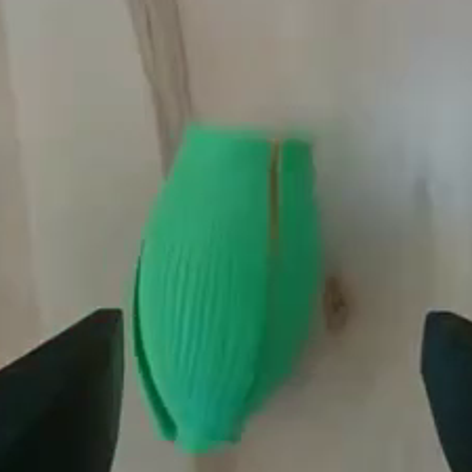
Does the ribbed green oblong vegetable located at (229, 265) fit in 3cm of space side to side?
[a] Yes [b] No
Answer: [b]
Distance of the ribbed green oblong vegetable located at (229, 265) from the lens?
[a] 4.4cm [b] 9.2cm [c] 19.0cm
Answer: [c]
What's the end-to-end length of the ribbed green oblong vegetable located at (229, 265)?
[a] 9.4cm [b] 18.4cm [c] 36.3cm [d] 4.8cm
Answer: [a]
